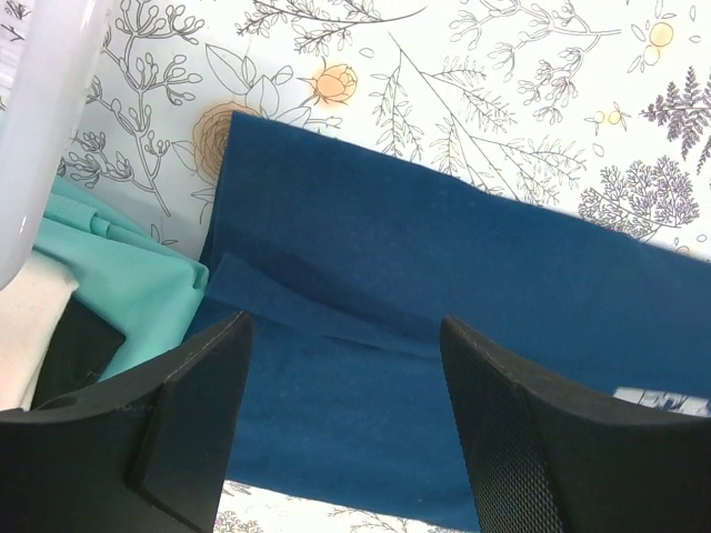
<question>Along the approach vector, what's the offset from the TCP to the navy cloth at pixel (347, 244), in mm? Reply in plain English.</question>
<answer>For the fingertips to be even with the navy cloth at pixel (347, 244), the arm must advance 70mm.</answer>
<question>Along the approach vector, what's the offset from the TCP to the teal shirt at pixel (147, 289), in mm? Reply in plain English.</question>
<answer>For the fingertips to be even with the teal shirt at pixel (147, 289), the arm must advance 37mm.</answer>
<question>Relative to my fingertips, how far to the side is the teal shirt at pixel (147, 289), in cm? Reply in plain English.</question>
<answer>Lining my fingers up with the teal shirt at pixel (147, 289) takes a sideways move of 9.0cm left.</answer>
